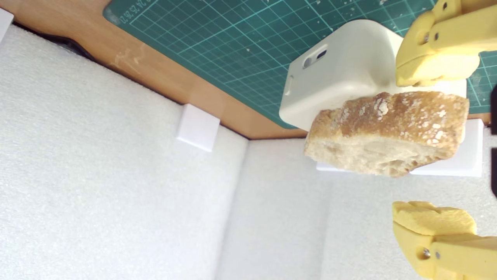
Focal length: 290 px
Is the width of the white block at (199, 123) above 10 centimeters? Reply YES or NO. NO
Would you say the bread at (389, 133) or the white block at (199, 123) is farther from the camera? Out of the bread at (389, 133) and the white block at (199, 123), the one further from the camera is the white block.
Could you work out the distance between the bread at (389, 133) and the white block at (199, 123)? A straight line from the bread at (389, 133) to the white block at (199, 123) would be 39.6 centimeters long.
